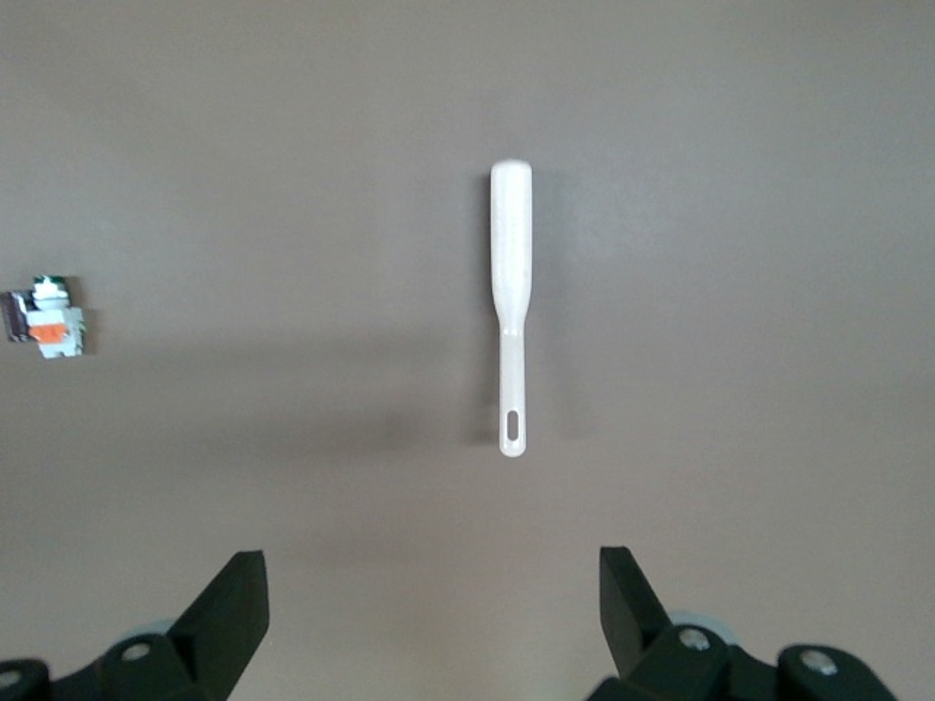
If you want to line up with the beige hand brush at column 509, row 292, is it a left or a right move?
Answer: Right
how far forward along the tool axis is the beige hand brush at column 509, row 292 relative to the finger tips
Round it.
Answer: Approx. 38 cm
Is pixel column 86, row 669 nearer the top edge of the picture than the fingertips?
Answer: No
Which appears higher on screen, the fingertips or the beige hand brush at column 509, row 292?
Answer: The beige hand brush at column 509, row 292
